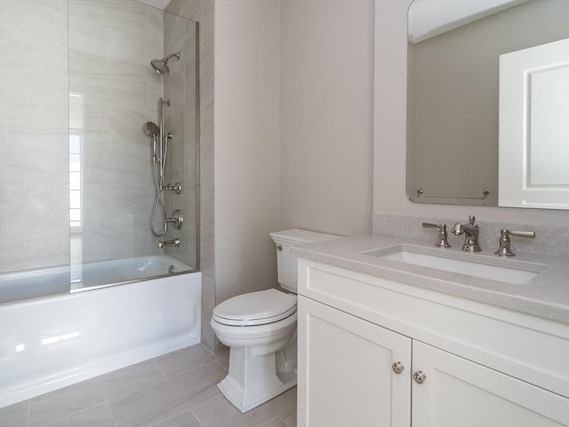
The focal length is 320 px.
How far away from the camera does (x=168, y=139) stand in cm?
256

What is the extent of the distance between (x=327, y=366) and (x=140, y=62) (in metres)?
2.62

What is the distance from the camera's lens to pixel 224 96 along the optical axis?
6.84 ft

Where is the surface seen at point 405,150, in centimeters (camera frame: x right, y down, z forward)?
(57, -30, 153)

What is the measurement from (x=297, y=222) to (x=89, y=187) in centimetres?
159

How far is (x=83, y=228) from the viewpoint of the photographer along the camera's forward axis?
7.52ft

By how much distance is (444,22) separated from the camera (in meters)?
1.40

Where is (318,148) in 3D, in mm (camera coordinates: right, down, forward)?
(214, -411, 2041)

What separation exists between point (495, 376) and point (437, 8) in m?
1.44

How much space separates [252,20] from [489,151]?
1728mm

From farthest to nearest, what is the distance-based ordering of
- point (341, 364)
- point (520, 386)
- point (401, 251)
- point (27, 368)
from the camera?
1. point (27, 368)
2. point (401, 251)
3. point (341, 364)
4. point (520, 386)

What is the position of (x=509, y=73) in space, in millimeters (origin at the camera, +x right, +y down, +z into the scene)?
(838, -522, 1215)

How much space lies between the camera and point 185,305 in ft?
7.12

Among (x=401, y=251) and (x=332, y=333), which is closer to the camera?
(x=332, y=333)

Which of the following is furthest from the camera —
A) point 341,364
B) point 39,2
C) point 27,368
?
point 39,2

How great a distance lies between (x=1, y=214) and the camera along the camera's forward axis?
2.17 meters

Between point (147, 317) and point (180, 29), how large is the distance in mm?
2022

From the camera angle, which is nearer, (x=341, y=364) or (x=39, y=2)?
(x=341, y=364)

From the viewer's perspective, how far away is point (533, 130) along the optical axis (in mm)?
1162

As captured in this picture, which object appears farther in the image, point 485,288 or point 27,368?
point 27,368

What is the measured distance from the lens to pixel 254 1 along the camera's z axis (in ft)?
7.17

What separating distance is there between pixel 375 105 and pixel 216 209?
1.13 m

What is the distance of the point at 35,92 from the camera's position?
89.1 inches
